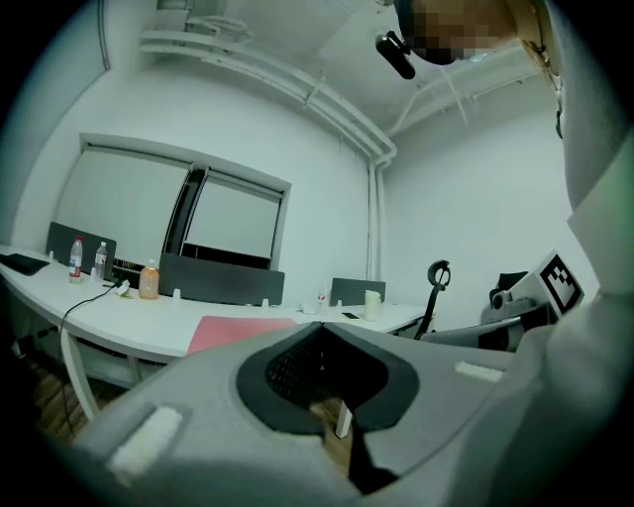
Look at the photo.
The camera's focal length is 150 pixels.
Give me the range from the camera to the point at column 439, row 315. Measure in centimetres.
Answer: Depth: 118.0 centimetres.
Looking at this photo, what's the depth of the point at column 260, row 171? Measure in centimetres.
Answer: Estimated at 105.8 centimetres.
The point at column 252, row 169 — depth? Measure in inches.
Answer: Close to 40.5 inches.
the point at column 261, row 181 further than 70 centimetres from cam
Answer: Yes
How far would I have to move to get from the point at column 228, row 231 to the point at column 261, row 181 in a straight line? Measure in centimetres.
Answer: About 50.2 centimetres.
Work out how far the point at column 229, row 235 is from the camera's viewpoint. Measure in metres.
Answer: I'd say 1.055 metres.
